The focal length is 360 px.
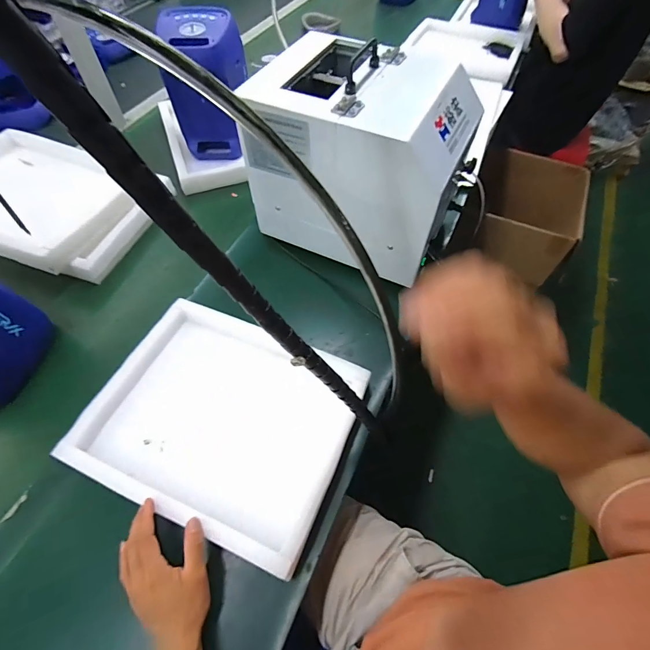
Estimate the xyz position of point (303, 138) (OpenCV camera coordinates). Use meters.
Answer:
(-0.031, -0.271, 0.520)

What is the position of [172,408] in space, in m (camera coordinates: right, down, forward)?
(-0.231, 0.127, 0.542)

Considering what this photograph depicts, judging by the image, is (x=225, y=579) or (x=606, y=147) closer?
(x=225, y=579)

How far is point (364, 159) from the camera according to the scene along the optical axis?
504 mm

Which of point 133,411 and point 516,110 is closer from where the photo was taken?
point 133,411

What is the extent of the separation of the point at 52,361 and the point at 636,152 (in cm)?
287.4

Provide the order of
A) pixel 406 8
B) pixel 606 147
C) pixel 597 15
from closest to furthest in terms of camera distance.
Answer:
1. pixel 597 15
2. pixel 406 8
3. pixel 606 147

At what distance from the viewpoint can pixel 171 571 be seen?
1.298 ft

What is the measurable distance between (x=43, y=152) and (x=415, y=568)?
3.685ft

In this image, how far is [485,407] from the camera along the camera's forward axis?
22.1cm

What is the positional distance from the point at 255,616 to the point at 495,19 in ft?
6.071

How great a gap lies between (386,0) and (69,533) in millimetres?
2187

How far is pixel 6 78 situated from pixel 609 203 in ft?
9.116

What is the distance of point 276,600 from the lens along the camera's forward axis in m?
0.423

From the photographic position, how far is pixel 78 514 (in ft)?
1.728

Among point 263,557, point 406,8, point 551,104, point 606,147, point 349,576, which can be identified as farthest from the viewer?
point 606,147

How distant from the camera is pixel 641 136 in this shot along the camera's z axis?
6.747 ft

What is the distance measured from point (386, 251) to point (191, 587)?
0.533 m

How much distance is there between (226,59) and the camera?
0.733 metres

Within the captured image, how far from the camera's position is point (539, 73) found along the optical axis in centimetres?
128.0

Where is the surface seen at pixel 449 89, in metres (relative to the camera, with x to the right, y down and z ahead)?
(0.187, -0.354, 0.537)

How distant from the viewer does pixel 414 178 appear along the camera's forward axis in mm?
501
